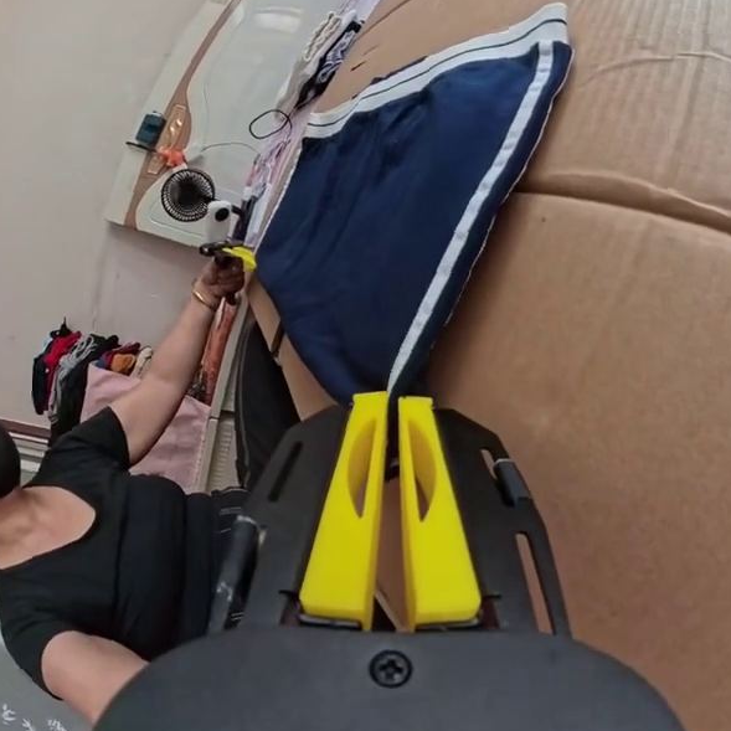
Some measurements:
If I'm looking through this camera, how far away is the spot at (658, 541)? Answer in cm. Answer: 8.8 cm
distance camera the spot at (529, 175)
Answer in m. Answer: 0.182 m
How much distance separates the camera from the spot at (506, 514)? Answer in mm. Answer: 71 mm
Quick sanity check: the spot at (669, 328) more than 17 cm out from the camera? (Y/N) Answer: N
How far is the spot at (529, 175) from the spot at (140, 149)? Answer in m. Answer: 1.777 m
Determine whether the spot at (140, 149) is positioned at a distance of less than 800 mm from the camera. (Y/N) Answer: N
